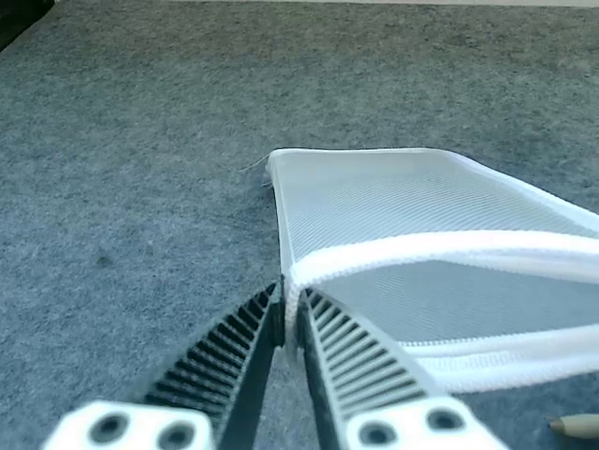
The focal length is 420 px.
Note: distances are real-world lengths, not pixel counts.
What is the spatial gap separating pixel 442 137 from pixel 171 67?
0.28m

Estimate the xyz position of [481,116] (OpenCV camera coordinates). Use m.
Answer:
(0.147, -0.084, 0.356)

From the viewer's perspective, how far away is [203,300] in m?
0.27

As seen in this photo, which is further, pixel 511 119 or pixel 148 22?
pixel 148 22

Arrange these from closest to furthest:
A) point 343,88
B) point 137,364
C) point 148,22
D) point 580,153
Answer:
1. point 137,364
2. point 580,153
3. point 343,88
4. point 148,22

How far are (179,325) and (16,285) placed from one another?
0.422ft

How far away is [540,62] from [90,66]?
1.502 feet

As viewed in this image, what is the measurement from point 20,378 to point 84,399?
0.05 metres

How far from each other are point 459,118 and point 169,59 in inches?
11.97

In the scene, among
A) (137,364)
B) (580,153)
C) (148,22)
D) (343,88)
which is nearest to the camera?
(137,364)

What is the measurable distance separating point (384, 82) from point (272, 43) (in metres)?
0.14

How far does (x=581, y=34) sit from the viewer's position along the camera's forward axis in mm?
417

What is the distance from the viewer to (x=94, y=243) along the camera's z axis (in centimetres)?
31.1

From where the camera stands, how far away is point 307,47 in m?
0.44

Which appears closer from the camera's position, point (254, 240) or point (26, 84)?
point (254, 240)

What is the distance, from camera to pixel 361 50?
432 millimetres

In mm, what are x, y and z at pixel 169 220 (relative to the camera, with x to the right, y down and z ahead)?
(-102, 2, 316)

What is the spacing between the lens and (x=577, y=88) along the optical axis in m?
0.37

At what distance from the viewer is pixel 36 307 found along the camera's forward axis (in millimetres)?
282

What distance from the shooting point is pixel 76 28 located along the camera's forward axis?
0.52m

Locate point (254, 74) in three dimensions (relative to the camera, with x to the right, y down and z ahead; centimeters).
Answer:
(-5.2, -14.3, 42.4)

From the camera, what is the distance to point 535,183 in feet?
1.01
